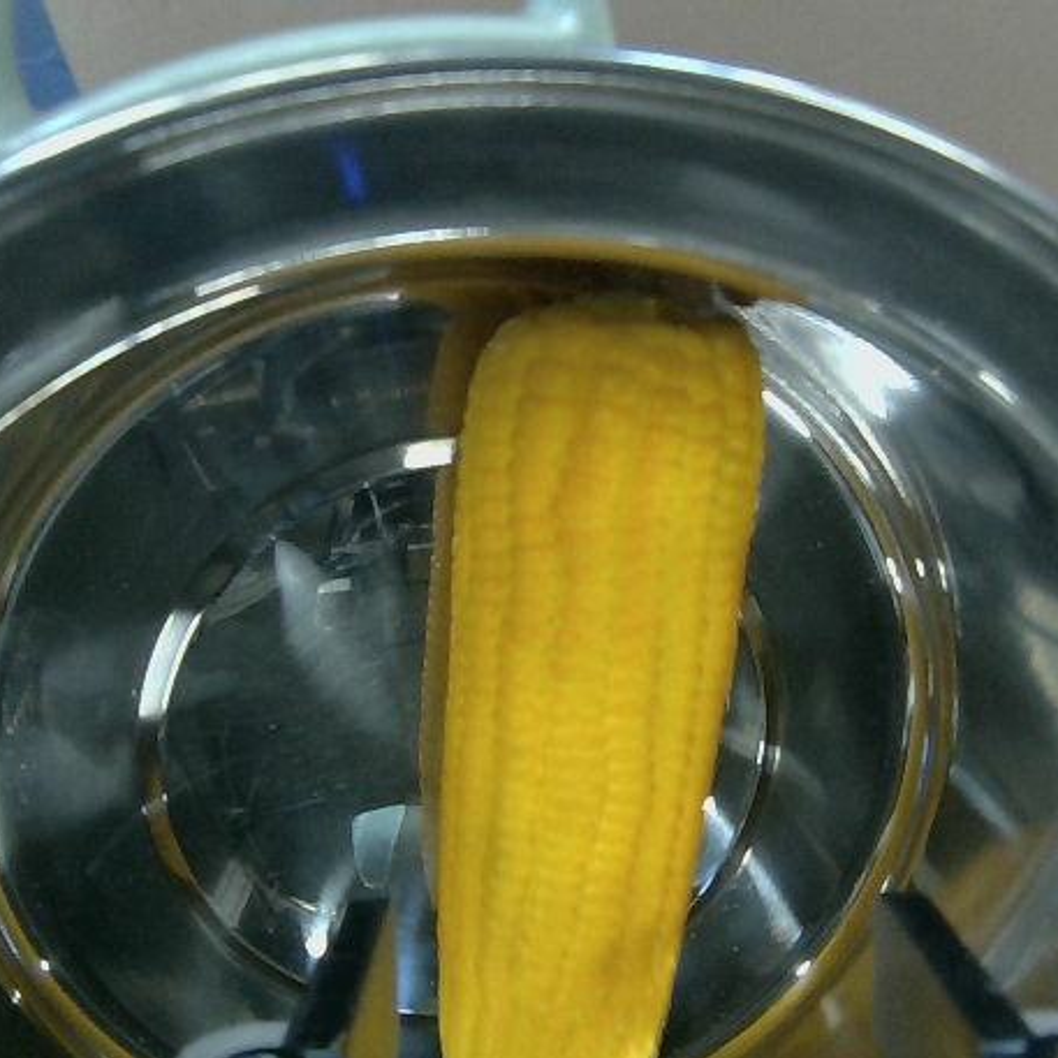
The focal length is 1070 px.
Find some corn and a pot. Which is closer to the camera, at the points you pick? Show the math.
Corn: at (610, 473), depth ≈ 14.7 cm
Pot: at (126, 450), depth ≈ 20.1 cm
Depths: 14.7 < 20.1
Closer: corn
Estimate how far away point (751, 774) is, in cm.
25.4
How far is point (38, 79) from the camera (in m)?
0.216
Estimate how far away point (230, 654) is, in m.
0.237
